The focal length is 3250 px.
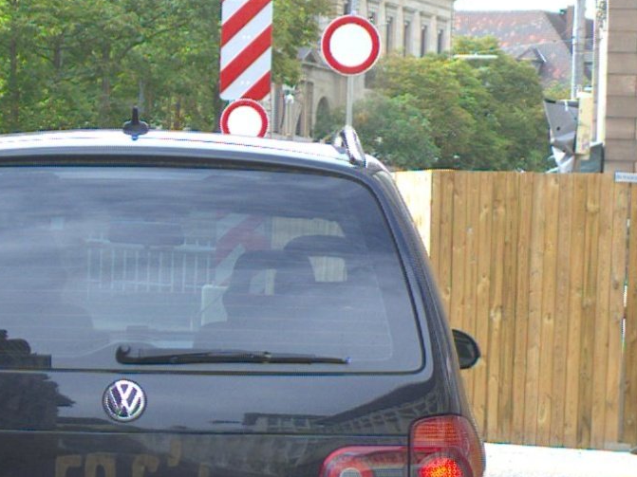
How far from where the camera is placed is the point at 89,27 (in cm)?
6627

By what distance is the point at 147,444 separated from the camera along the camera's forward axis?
697 cm

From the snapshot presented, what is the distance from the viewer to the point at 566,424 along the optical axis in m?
23.8

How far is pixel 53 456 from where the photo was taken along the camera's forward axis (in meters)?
6.97

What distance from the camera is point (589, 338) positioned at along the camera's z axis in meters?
23.7

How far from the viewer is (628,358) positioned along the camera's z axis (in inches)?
931
